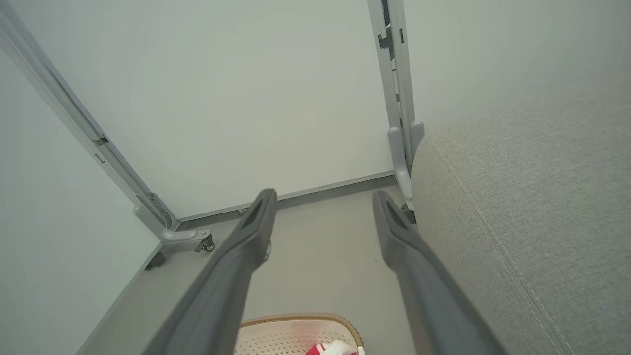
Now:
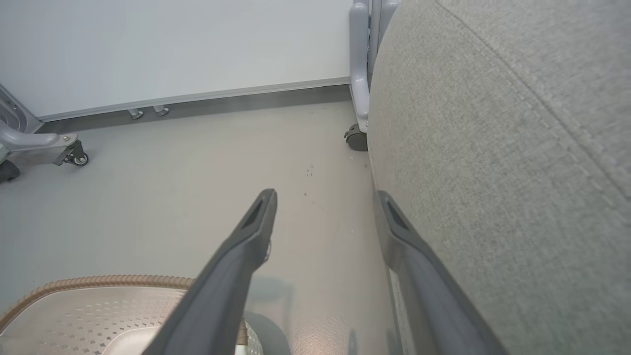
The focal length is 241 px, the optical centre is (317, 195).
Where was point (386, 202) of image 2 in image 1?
on the gripper
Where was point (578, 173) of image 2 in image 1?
[487, 240]
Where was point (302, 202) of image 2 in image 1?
[373, 266]
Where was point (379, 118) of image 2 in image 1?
[419, 208]
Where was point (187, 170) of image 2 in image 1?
[285, 249]
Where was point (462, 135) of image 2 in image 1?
[453, 225]
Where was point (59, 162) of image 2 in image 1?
[198, 250]
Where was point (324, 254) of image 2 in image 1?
[396, 304]
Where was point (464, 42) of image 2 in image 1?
[450, 181]
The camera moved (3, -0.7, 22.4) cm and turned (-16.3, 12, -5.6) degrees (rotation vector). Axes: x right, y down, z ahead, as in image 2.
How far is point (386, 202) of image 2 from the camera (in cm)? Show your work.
Same point in image 1: it moves with the camera, so can't triangulate
Depth ≈ 9.8 cm
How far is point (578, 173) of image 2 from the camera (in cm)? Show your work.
Same point in image 1: (487, 240)
Lens distortion: too large to triangulate
Depth ≈ 8.9 cm
